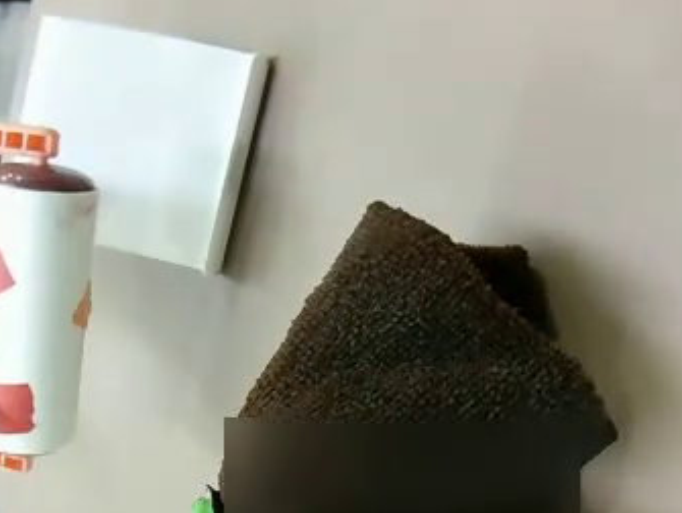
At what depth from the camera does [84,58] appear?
1.127ft

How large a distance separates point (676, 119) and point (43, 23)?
0.965 feet

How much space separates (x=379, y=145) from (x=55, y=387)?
6.00 inches

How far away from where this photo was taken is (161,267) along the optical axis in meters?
0.405

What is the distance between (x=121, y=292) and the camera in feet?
1.456

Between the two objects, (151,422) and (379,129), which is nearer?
(379,129)

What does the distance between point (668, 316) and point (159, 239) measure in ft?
0.806

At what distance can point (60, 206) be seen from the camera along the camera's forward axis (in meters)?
0.241

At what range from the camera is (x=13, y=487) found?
0.585 metres

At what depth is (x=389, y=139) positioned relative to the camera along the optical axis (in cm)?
27.7

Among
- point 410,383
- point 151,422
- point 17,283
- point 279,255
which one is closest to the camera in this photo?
point 410,383

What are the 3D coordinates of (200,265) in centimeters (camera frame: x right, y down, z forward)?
(-6.6, 0.4, 34.6)

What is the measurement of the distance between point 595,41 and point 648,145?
3.8 cm

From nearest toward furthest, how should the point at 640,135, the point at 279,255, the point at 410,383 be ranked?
the point at 410,383 < the point at 640,135 < the point at 279,255

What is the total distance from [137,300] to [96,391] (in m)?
0.080

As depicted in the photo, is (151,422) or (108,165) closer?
(108,165)

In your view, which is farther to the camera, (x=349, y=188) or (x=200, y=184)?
(x=200, y=184)

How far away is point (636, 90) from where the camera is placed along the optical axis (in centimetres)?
20.1

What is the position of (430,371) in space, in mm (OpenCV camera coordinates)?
(16, 20, 132)

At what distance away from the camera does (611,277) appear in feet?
0.659

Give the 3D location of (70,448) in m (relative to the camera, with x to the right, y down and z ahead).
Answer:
(-0.188, 0.134, 0.485)

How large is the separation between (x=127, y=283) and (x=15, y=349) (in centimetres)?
19.2

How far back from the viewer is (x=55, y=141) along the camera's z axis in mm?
251
